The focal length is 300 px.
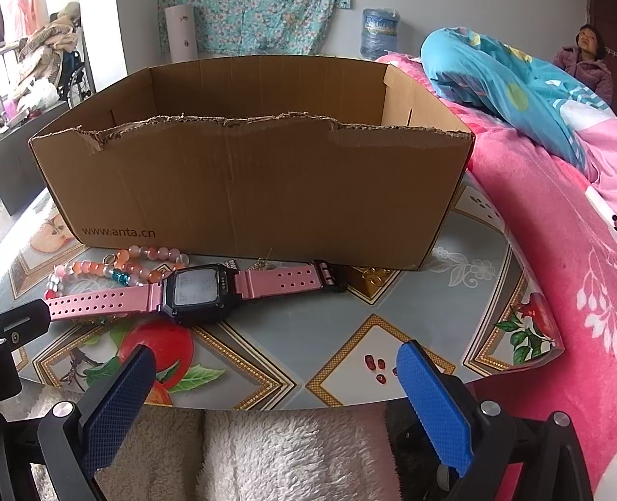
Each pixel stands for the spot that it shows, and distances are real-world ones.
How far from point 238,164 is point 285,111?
8.94 inches

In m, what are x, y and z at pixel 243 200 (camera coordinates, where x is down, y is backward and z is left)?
(-0.032, -0.185, 0.041)

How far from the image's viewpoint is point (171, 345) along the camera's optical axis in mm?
166

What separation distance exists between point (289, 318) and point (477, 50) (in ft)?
2.02

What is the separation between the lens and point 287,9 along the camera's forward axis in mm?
1593

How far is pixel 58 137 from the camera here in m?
0.14

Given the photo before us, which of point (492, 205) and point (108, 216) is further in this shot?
point (492, 205)

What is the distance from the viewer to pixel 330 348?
0.18m

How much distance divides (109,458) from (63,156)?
0.20 m

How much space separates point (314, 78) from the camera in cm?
32.0

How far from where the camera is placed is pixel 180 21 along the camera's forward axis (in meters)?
1.43

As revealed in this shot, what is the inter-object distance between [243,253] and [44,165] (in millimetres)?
177

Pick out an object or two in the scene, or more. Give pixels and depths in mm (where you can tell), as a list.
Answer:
- person [583,66]
- pink flowered blanket [578,255]
- open cardboard box [258,196]: 182 mm
- pink-strapped watch [200,289]: 179 mm
- blue quilt [505,85]
- white fluffy cloth [277,487]: 129 mm

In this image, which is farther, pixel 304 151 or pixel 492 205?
pixel 492 205

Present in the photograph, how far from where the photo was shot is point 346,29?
171.3 cm

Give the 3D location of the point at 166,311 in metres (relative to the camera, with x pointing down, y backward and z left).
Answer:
(0.037, -0.167, 0.087)

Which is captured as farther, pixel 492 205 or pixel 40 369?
pixel 492 205

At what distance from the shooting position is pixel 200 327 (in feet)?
0.58
